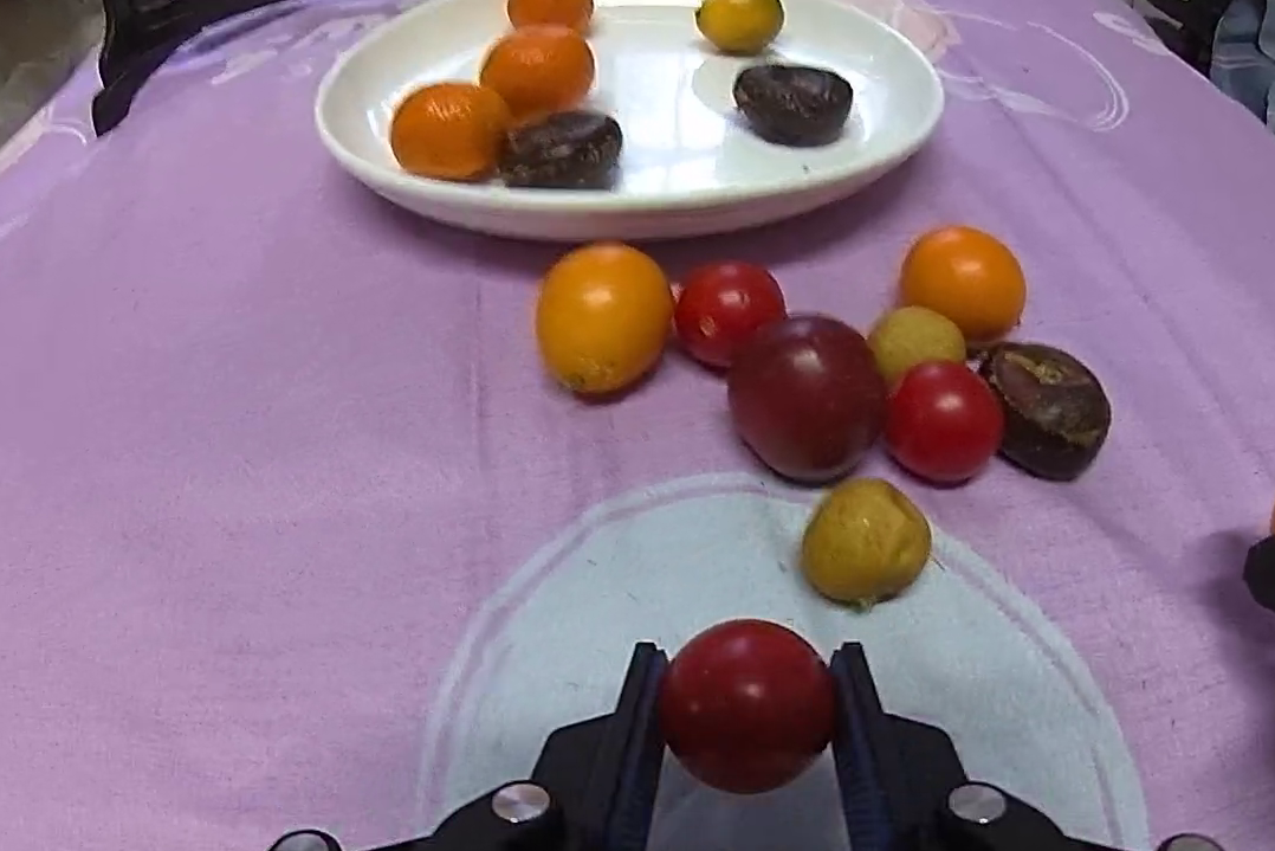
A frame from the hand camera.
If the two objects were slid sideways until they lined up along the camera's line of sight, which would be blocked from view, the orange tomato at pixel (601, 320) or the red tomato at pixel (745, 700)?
The orange tomato.
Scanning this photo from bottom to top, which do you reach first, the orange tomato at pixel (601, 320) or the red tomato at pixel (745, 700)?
The red tomato.
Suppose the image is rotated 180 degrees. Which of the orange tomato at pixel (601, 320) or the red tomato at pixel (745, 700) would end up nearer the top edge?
The red tomato.
